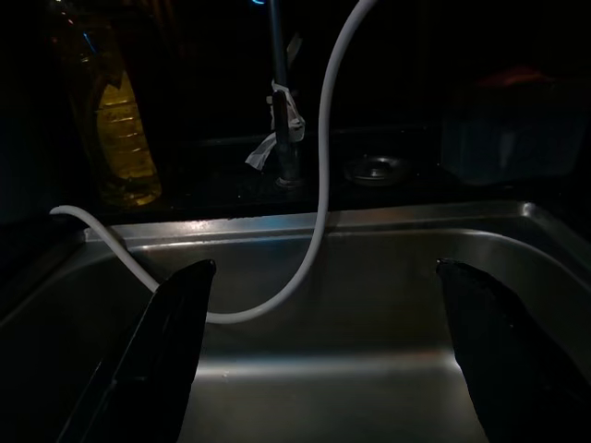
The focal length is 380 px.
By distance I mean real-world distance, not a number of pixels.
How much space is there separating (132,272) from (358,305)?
0.880ft

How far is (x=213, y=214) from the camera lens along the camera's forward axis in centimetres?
44.2

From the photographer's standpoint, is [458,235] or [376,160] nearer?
[458,235]

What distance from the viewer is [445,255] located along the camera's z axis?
16.25 inches

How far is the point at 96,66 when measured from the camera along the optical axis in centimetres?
40.8

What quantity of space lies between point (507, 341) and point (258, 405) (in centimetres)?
44.0

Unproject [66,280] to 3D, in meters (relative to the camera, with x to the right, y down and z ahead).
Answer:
(-0.247, 0.072, 0.399)

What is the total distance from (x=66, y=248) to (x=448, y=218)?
435 millimetres

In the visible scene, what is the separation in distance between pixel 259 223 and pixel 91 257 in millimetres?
196

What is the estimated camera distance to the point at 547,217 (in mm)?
379

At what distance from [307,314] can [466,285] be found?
38.1 cm

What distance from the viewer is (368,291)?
0.440 metres

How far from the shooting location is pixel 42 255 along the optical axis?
0.400 meters

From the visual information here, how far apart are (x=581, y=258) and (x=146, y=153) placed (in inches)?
18.26

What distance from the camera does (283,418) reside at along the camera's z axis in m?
0.436

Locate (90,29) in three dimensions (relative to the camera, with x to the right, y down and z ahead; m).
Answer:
(-0.212, -0.190, 0.386)

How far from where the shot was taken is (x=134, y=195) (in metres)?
0.467

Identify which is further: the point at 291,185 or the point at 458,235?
the point at 291,185

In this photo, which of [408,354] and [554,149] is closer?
[554,149]

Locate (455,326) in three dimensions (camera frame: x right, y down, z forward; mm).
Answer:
(42, 30, 97)

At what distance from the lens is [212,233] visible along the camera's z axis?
1.423 feet
